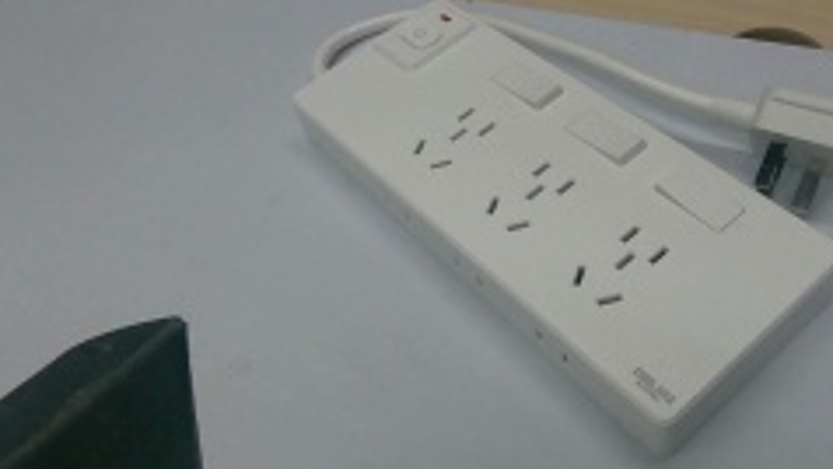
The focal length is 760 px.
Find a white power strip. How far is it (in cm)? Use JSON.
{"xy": [638, 264], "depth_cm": 24.6}
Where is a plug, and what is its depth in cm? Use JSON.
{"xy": [810, 127], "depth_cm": 25.5}
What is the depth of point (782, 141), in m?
0.265
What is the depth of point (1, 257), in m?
0.336
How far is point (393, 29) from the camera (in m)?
0.331
